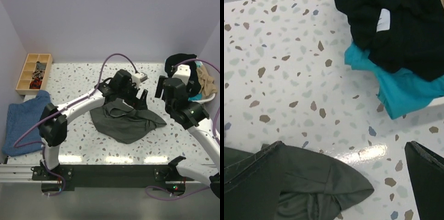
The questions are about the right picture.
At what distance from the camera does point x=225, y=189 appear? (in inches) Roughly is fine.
It's 3 inches away.
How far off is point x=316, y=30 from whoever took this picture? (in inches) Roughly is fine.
Its depth is about 21 inches.
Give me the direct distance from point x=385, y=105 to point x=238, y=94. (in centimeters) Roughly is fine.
Straight line: 29 centimeters.
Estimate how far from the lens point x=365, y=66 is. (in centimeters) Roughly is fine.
Point x=365, y=66 sits about 41 centimeters away.
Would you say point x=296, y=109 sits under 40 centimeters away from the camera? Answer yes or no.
no
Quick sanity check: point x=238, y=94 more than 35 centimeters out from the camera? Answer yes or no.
yes
